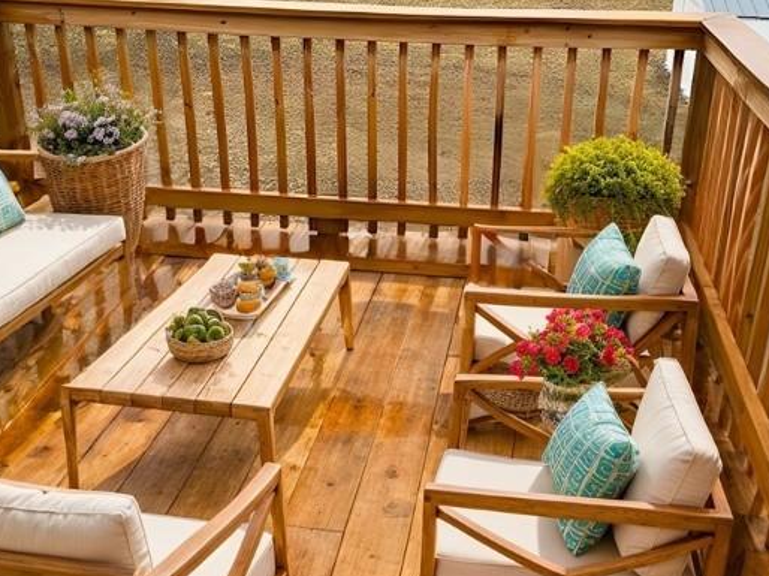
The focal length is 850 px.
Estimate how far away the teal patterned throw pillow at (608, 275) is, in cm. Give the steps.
Edges: (616, 225), (568, 292)
Actual span ≈ 23.4 cm
Span in the image = √((616 − 568)² + (292 − 225)²) = 82 px
Distance = focal length × actual span ÷ span in the image = 850 × 23.4 ÷ 82 = 242.6 cm
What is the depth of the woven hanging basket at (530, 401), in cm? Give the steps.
Edges: (472, 406), (637, 384)
Actual span ≈ 41.0 cm
Span in the image = √((637 − 472)² + (406 − 384)²) = 166 px
Distance = focal length × actual span ÷ span in the image = 850 × 41.0 ÷ 166 = 209.9 cm
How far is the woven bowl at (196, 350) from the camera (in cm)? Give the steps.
Edges: (168, 347), (233, 343)
Actual span ≈ 17.6 cm
Span in the image = √((233 − 168)² + (347 − 343)²) = 65 px
Distance = focal length × actual span ÷ span in the image = 850 × 17.6 ÷ 65 = 230.2 cm
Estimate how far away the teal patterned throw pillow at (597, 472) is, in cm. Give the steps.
Edges: (600, 383), (573, 555)
Actual span ≈ 33.6 cm
Span in the image = √((600 − 573)² + (555 − 383)²) = 174 px
Distance = focal length × actual span ÷ span in the image = 850 × 33.6 ÷ 174 = 164.1 cm
